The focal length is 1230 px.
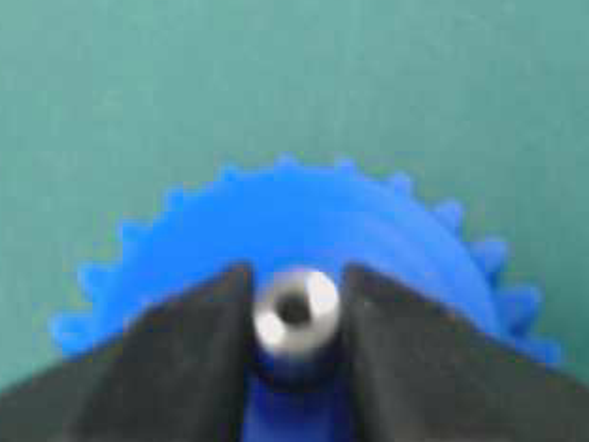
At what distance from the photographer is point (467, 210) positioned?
0.23m

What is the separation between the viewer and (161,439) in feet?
0.32

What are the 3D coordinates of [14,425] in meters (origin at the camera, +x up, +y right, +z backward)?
(-0.017, -0.023, -0.099)

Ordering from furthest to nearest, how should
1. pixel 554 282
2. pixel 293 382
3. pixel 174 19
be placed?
1. pixel 174 19
2. pixel 554 282
3. pixel 293 382

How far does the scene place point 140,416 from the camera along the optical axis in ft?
0.34

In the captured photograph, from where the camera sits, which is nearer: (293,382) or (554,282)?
(293,382)

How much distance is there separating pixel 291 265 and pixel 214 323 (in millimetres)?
50

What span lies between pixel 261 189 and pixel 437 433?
86 millimetres

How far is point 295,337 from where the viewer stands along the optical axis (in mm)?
139

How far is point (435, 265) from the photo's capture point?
17.5cm

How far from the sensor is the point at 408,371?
0.374ft

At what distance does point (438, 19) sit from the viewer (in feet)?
0.83

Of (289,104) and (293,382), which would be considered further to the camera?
(289,104)

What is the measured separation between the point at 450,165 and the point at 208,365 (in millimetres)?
126

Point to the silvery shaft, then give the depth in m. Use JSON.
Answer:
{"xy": [299, 312], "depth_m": 0.147}

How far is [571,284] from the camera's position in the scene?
22.3 centimetres

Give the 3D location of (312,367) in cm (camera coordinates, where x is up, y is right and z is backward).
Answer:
(-1.8, 0.2, -14.7)
